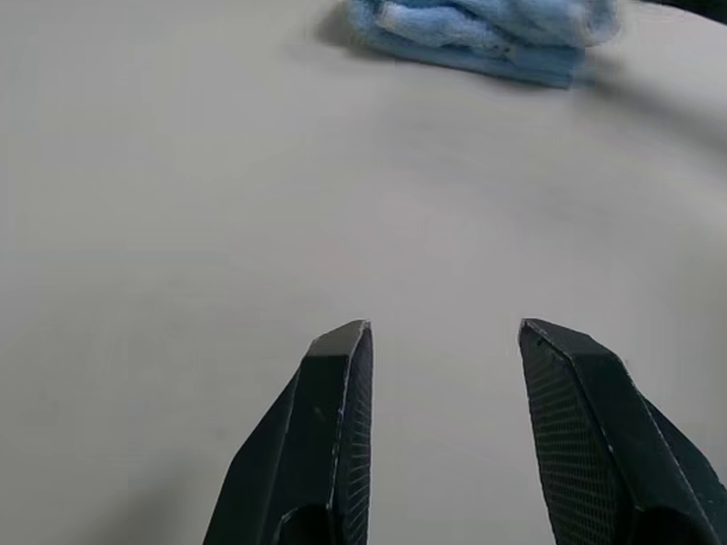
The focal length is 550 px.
- 10 centimeters: is the spot at pixel (598, 403) farther than that from the camera? True or false?
- False.
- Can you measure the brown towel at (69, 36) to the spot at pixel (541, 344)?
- This image doesn't seem to have a brown towel in it.
- What distance separates the spot at pixel (659, 421) from the spot at pixel (559, 406)?
- Going straight from the spot at pixel (659, 421) to the spot at pixel (559, 406) covers 1.3 centimeters.
